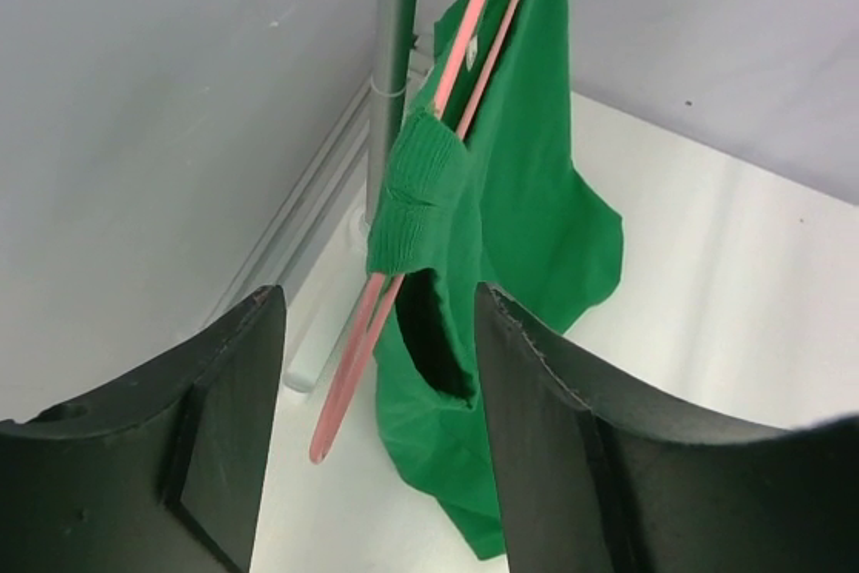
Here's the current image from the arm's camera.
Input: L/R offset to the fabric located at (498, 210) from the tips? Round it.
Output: Right 10 centimetres.
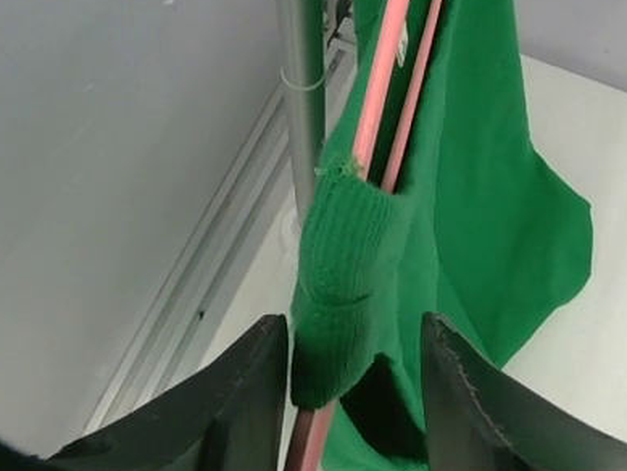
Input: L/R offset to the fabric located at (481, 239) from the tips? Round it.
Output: Right 10 centimetres.
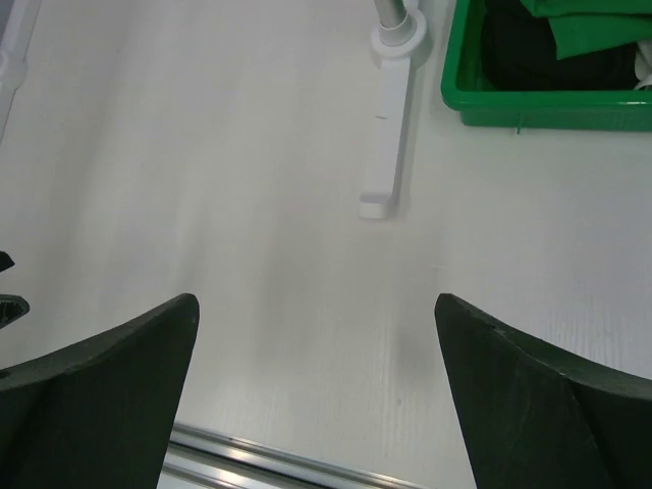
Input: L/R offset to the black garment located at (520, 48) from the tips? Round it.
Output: Right 15 centimetres.
